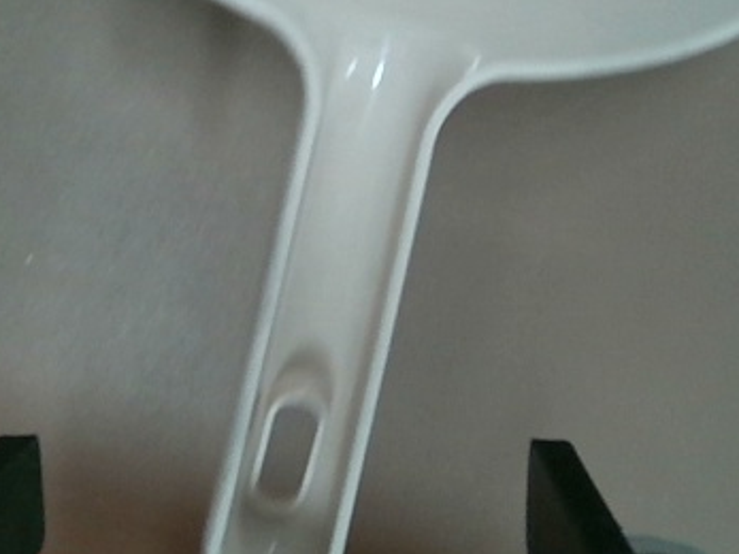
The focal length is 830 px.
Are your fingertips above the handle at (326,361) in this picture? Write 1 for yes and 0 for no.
0

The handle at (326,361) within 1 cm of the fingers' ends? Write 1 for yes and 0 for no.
0

